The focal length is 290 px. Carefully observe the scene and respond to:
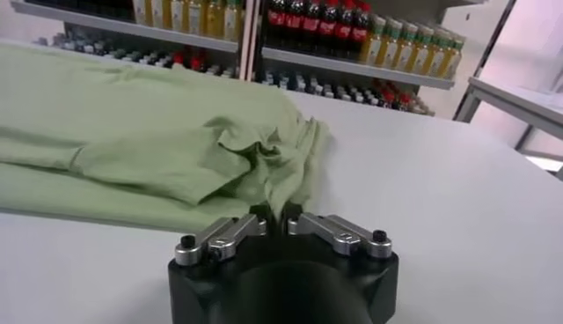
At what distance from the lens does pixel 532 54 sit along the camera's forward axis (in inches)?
70.30

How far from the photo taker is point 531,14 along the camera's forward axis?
166.9cm

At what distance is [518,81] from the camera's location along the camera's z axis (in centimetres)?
187.8

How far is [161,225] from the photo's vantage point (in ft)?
0.886

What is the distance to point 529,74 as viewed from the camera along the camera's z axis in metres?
1.851

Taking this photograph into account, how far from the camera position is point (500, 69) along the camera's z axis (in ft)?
6.025
